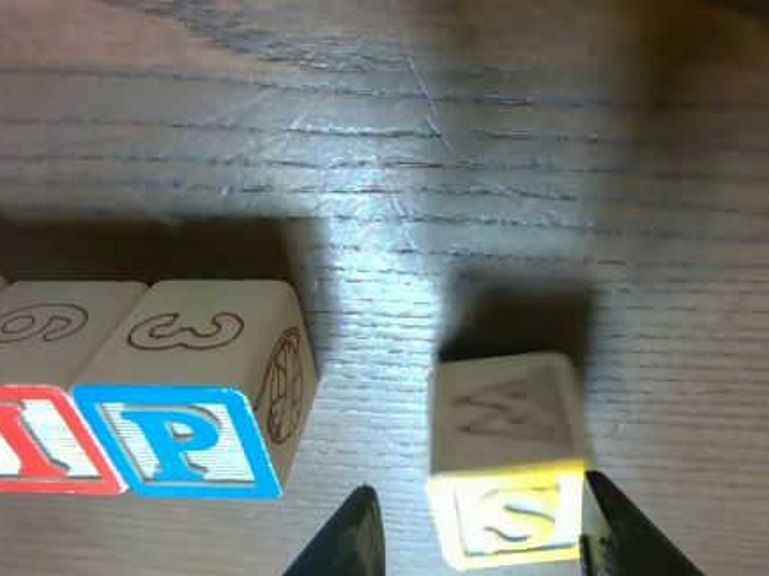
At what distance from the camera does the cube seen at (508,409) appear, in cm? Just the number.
11.0
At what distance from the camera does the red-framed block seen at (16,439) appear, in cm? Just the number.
10.1
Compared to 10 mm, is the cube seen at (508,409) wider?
Yes
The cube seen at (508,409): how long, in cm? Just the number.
4.0
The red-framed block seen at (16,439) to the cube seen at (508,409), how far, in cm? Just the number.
8.8
